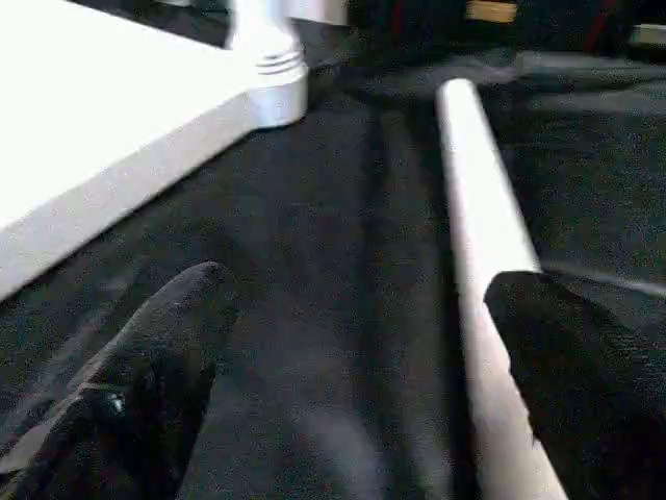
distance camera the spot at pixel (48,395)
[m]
0.188 m.
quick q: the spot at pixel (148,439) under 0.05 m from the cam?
No.
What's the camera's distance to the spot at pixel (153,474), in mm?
63 mm.
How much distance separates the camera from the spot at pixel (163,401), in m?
0.065 m.
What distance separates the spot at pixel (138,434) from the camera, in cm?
6.0 cm.
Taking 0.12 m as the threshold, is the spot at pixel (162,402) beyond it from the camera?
No.
